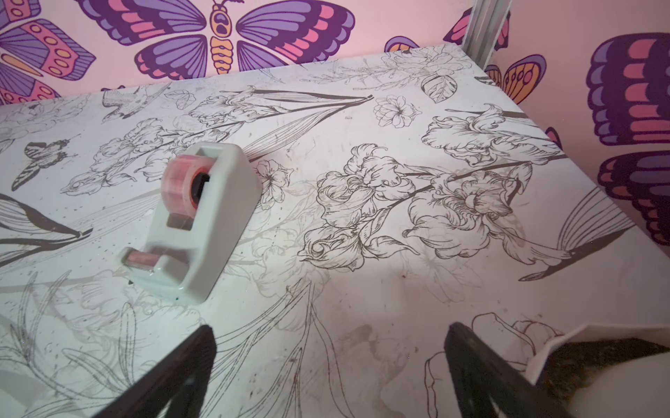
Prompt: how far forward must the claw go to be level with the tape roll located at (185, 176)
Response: 8.9cm

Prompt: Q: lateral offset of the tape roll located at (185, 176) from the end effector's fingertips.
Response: Left: 10.1cm

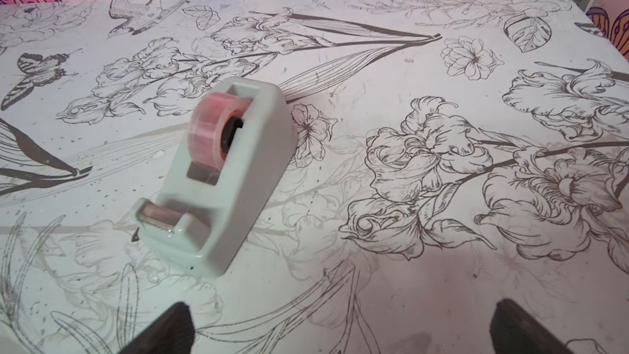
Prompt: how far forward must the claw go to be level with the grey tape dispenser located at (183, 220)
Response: 6.1cm

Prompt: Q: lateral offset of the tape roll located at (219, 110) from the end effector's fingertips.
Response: Left: 7.2cm

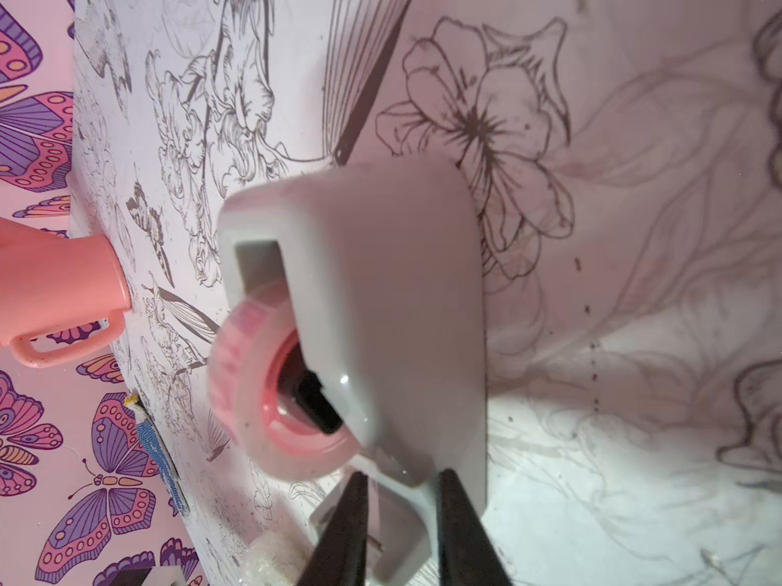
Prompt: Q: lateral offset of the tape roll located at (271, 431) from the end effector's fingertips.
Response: Left: 3.0cm

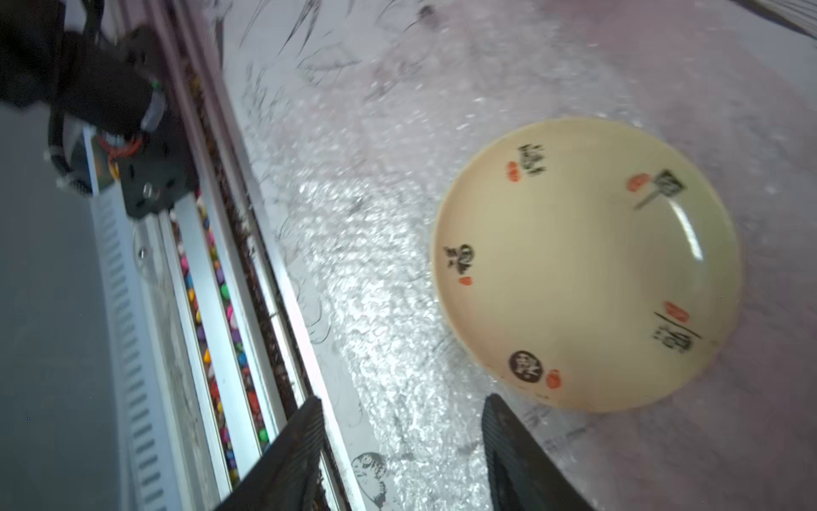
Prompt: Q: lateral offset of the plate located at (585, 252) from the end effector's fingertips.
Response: Right: 11.1cm

